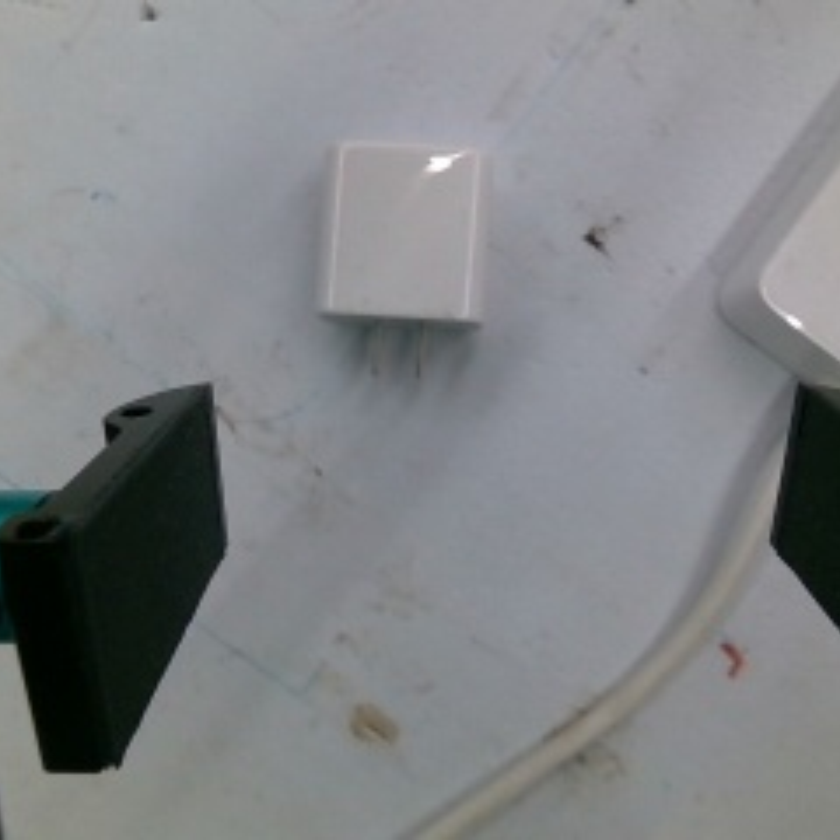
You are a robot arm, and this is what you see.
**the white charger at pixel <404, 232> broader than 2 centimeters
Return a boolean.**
True

